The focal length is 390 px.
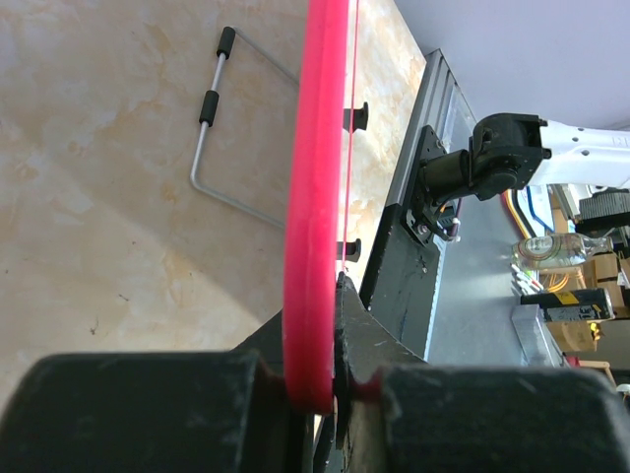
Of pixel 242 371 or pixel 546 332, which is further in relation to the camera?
pixel 546 332

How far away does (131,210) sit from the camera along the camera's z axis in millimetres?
236

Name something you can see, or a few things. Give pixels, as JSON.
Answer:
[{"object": "wire stand", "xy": [210, 106]}]

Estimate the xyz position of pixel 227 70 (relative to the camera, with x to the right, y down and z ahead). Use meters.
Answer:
(-0.076, -0.138, 0.316)

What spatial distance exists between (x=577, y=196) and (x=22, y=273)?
159.0 centimetres

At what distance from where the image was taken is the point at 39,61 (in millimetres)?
213

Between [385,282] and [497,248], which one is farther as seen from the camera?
[497,248]

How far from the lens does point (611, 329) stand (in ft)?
12.88

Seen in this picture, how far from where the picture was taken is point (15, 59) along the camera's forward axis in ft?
0.67

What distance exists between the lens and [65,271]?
204 millimetres

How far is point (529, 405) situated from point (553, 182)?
49.8 centimetres

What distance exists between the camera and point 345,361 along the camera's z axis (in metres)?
0.07

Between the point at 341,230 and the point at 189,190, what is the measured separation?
0.526 ft

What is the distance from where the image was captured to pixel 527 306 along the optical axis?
0.74 meters

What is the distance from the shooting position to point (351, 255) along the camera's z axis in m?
0.36

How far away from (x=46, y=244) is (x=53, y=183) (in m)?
0.03

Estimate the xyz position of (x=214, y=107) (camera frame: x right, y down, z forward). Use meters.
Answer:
(-0.081, -0.099, 0.293)

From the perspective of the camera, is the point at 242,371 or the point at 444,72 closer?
the point at 242,371
